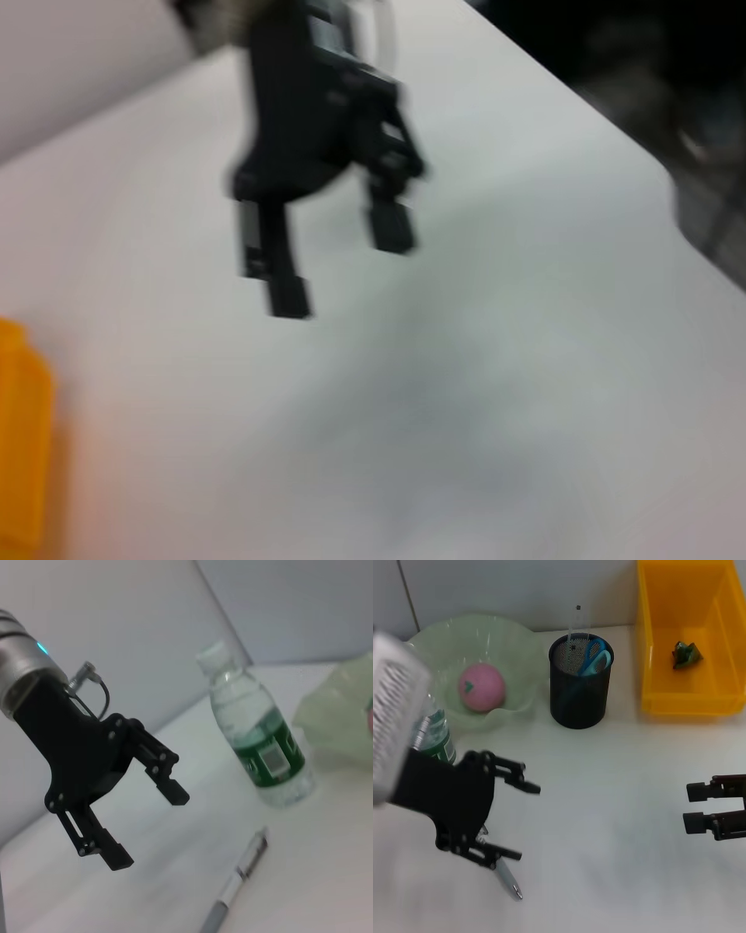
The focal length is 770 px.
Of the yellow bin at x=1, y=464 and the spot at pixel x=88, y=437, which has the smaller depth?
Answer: The yellow bin at x=1, y=464
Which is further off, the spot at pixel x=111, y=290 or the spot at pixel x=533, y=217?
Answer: The spot at pixel x=111, y=290
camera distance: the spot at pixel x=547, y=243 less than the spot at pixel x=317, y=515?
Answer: Nope
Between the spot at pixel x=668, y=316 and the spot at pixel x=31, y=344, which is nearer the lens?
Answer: The spot at pixel x=668, y=316
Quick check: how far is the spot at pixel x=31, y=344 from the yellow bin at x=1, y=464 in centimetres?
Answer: 15.3 cm
